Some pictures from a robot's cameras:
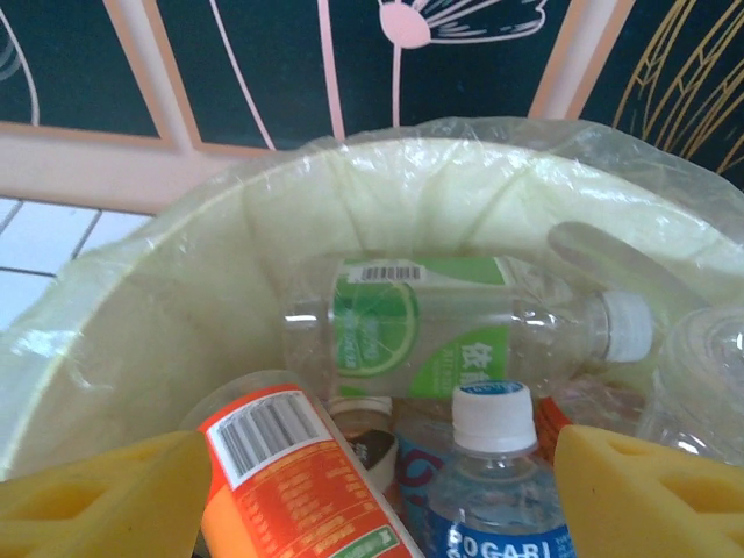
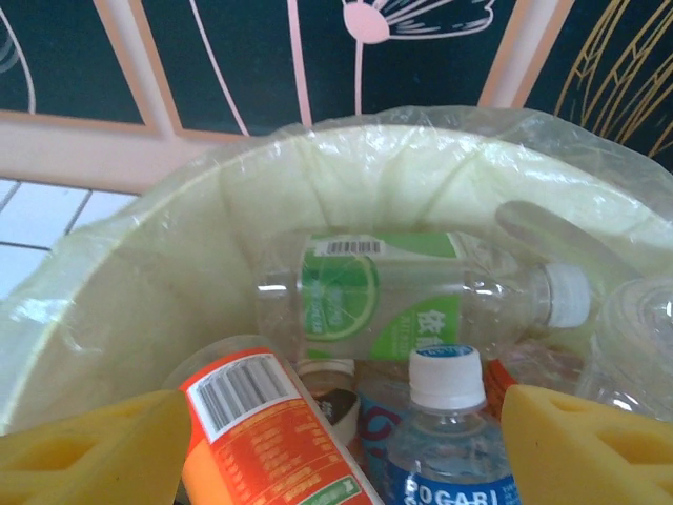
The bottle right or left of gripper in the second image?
right

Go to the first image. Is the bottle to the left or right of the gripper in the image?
right

